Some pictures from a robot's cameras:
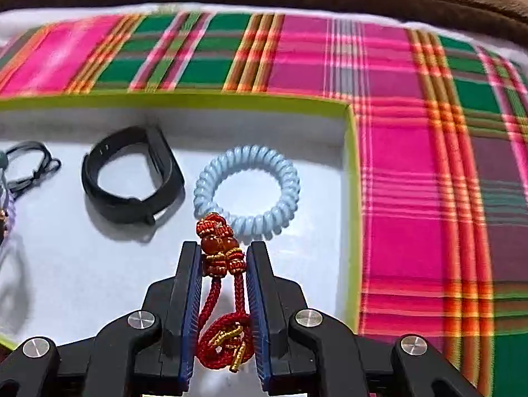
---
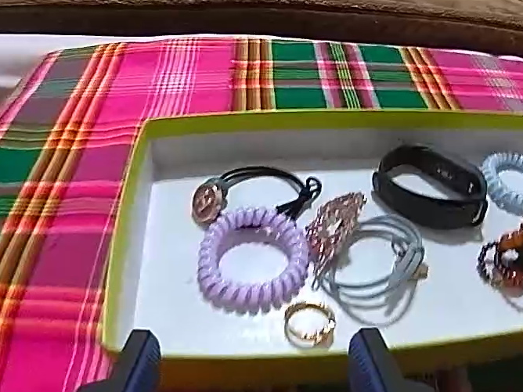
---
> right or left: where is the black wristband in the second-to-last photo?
left
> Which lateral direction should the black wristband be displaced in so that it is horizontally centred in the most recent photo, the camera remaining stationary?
left
